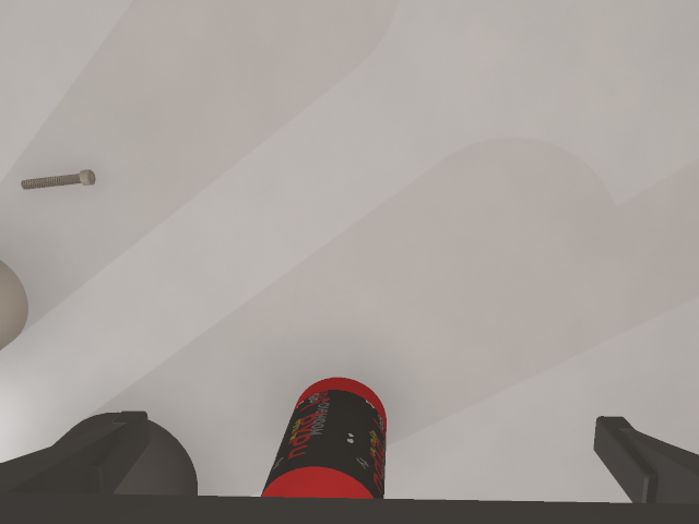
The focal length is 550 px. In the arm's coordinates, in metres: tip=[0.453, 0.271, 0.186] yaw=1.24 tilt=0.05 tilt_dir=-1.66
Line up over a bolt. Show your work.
Bolt: pixel (60, 180)
Spot straight below the gripper: (384, 274)
Error right in the picture ≈ -0.161 m
Error up in the picture ≈ 0.048 m
Picture right, in the arm's axes = (cos(yaw), sin(yaw)) = (cos(1.24), sin(1.24)) = (0.325, 0.946)
Picture up, in the arm's axes = (-sin(yaw), cos(yaw)) = (-0.946, 0.325)
Move = error right × picture right + error up × picture up = -0.161 × (0.325, 0.946) + 0.048 × (-0.946, 0.325) = (-0.098, -0.137) m
Goal = tip + move = (0.453, 0.271) + (-0.098, -0.137) = (0.355, 0.134) m
Length of the move = √((-0.098)² + (-0.137)²) = 0.168 m
Lined up already (within 0.02 m)? 0.168 ≥ 0.02, so no
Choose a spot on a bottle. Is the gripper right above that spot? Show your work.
Bottle: pixel (332, 444)
Spot straight below the gripper: (384, 274)
Error right in the picture ≈ -0.019 m
Error up in the picture ≈ -0.056 m
Picture right, in the arm's axes = (cos(yaw), sin(yaw)) = (cos(1.24), sin(1.24)) = (0.325, 0.946)
Picture up, in the arm's axes = (-sin(yaw), cos(yaw)) = (-0.946, 0.325)
Move = error right × picture right + error up × picture up = -0.019 × (0.325, 0.946) + (-0.056) × (-0.946, 0.325) = (0.047, -0.036) m
Goal = tip + move = (0.453, 0.271) + (0.047, -0.036) = (0.500, 0.235) m
Length of the move = √(0.047² + (-0.036)²) = 0.059 m
Lined up (within 0.02 m)? 0.059 ≥ 0.02, so no
